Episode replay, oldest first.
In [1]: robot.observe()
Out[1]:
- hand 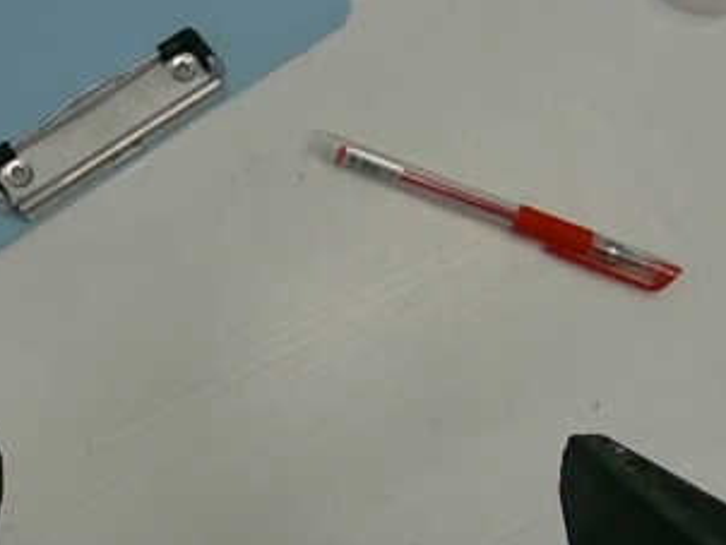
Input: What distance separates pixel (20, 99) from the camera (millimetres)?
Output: That's 349 mm.
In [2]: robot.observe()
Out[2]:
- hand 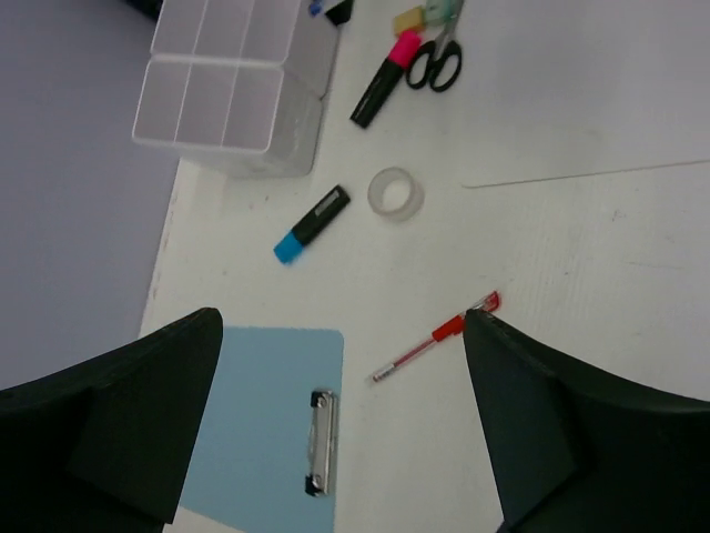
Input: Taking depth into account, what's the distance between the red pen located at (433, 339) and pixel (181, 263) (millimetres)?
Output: About 389 mm, straight-line.
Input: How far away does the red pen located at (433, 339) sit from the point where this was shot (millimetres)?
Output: 377 mm from the camera.
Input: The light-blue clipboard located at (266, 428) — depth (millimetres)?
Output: About 465 mm from the camera.
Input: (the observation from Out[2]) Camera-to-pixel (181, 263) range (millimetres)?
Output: Close to 601 mm.
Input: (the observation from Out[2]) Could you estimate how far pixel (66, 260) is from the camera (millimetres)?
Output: Approximately 540 mm.
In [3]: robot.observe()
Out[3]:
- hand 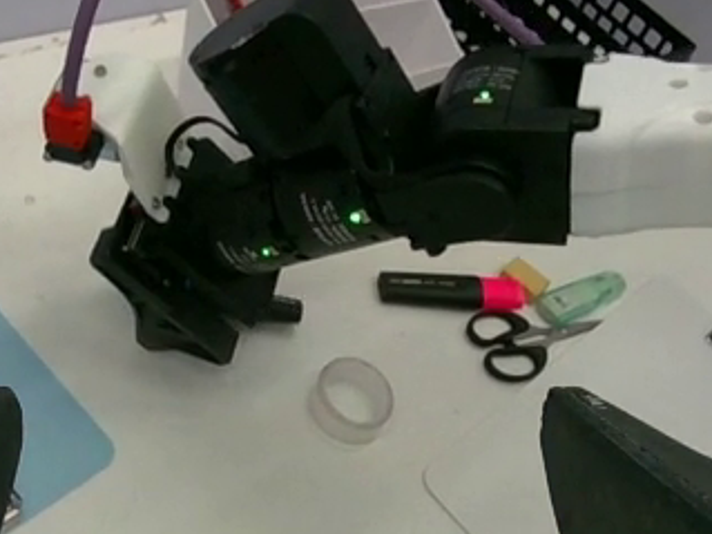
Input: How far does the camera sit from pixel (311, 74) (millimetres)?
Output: 349 mm or so.
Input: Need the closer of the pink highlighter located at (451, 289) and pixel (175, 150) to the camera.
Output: Pixel (175, 150) sits closer.
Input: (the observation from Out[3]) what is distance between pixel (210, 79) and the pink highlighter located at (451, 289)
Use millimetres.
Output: It's about 303 mm.
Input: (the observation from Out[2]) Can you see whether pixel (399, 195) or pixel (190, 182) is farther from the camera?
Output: It's pixel (190, 182).
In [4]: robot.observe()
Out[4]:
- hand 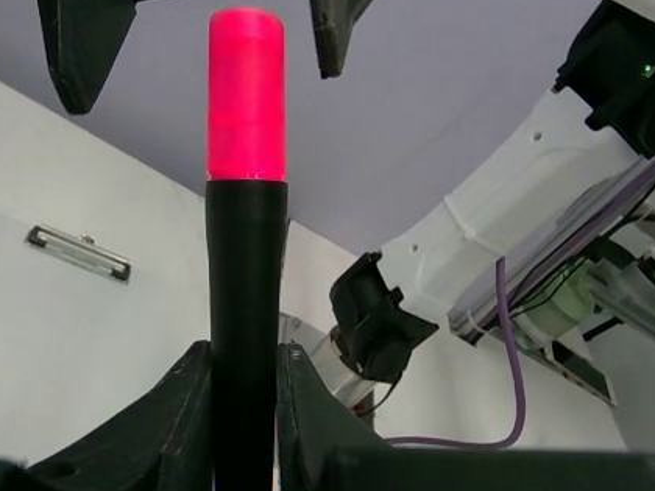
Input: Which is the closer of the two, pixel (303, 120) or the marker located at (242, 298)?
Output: Going with the marker located at (242, 298).
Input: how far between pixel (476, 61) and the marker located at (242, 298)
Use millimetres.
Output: Estimated: 664 mm.
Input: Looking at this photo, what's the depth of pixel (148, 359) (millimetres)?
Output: That's 514 mm.
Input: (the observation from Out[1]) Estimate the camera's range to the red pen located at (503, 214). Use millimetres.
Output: About 359 mm.
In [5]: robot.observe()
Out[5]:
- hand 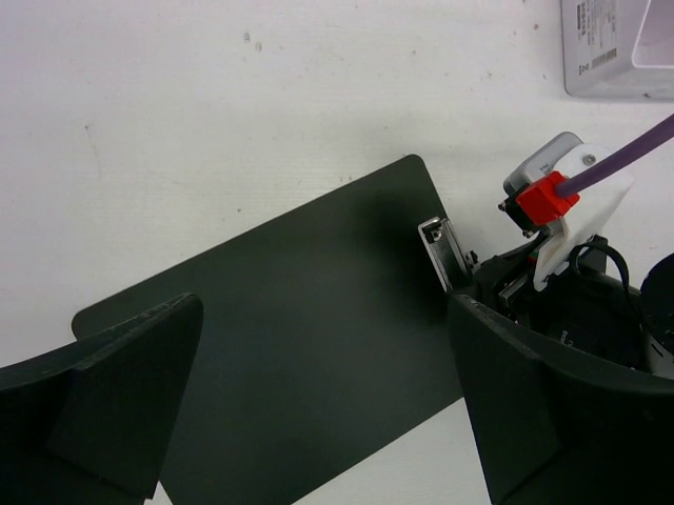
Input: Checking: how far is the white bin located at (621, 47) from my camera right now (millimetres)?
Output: The camera is 329 mm from the white bin located at (621, 47).
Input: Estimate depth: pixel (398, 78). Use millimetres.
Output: Somewhere near 354 mm.
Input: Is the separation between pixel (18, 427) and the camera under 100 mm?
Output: Yes
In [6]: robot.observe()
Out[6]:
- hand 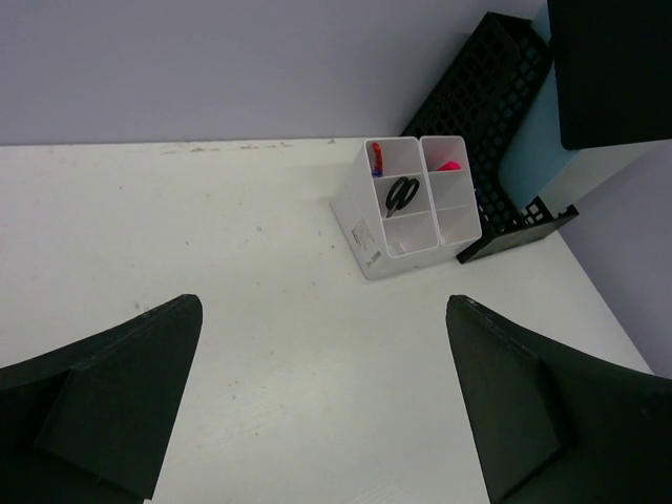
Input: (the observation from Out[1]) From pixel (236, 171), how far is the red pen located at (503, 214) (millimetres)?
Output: About 101 mm.
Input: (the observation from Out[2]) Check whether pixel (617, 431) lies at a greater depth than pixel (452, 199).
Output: No
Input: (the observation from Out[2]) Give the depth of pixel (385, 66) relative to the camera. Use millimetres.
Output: Around 442 mm.
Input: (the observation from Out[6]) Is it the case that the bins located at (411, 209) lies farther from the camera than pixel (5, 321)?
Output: Yes
